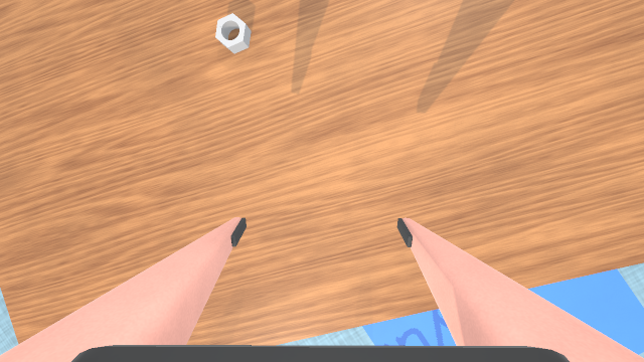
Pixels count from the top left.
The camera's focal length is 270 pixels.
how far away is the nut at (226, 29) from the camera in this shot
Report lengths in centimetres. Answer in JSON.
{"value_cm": 18}

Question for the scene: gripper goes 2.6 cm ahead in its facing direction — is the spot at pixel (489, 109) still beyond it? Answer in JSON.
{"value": true}

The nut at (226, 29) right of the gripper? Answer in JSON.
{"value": false}

